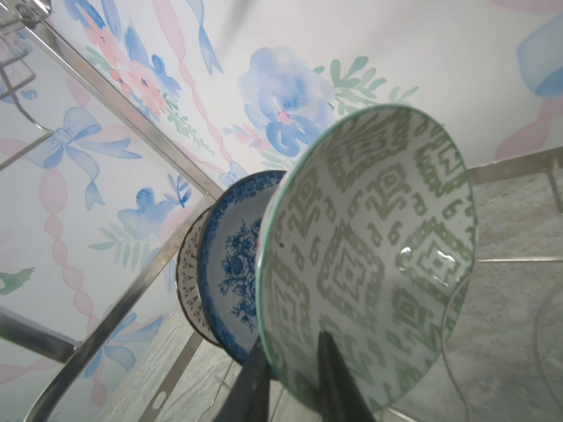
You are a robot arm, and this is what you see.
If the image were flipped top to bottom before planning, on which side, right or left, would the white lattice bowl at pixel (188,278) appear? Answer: left
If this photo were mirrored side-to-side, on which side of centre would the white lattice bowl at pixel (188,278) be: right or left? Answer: right
